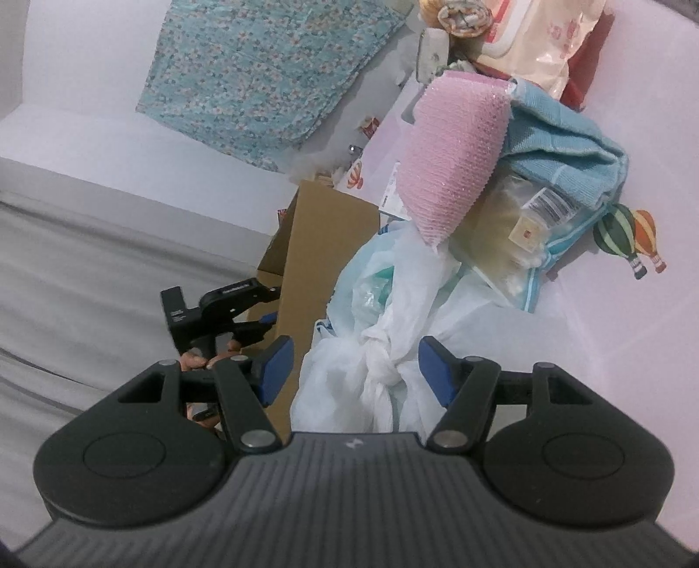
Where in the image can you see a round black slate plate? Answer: No round black slate plate in this image
How far back from the lens is the blue towel at (563,148)? No need to be exact. Answer: 15 cm
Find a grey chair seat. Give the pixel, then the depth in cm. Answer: Not in the image
